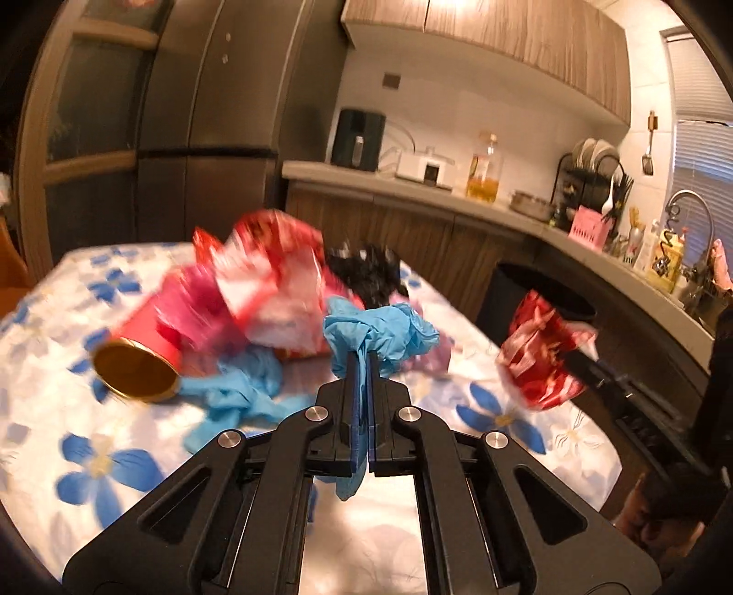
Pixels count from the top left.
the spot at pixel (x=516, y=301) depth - 38.3 cm
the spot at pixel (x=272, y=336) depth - 19.6 cm
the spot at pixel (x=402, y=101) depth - 121.2 cm
